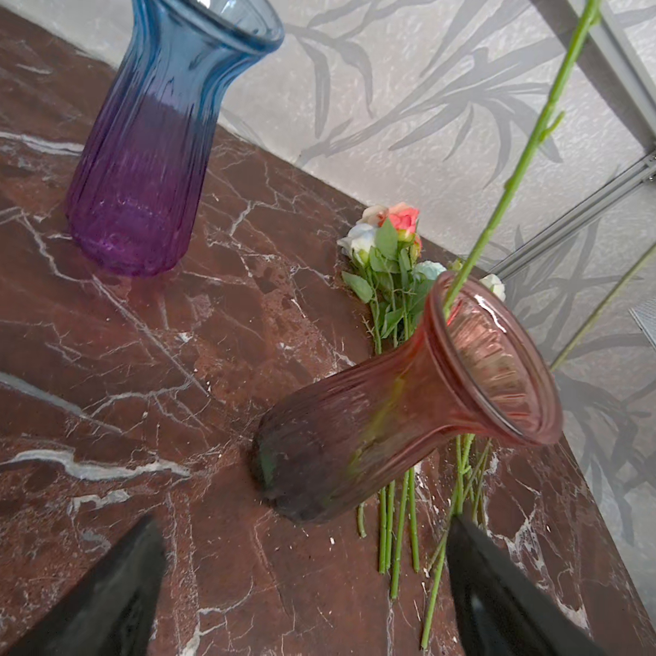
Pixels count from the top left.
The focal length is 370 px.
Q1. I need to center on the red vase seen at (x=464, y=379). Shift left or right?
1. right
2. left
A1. 1. right

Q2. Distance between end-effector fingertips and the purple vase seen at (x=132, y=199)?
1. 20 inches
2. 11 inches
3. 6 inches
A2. 2. 11 inches

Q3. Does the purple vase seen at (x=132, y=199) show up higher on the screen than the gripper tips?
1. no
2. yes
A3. 2. yes

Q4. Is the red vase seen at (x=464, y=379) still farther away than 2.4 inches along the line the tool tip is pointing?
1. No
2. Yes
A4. 2. Yes

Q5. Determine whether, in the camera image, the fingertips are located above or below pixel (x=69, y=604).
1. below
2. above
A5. 2. above

